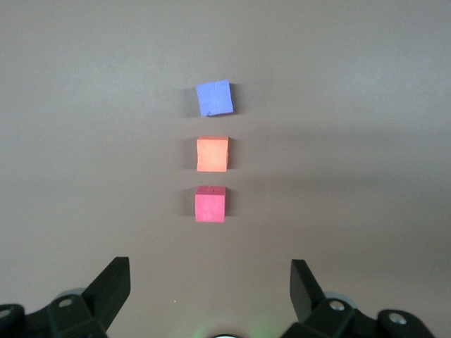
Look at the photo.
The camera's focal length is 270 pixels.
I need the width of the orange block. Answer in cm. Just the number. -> 5.9
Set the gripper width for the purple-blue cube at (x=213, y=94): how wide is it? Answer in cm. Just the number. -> 5.9
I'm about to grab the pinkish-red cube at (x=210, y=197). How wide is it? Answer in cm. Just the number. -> 6.0
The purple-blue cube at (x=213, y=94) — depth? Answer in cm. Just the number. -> 50.8
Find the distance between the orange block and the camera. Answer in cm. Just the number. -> 53.0
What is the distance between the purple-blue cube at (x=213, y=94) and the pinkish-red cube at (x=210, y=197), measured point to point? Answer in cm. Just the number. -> 20.1
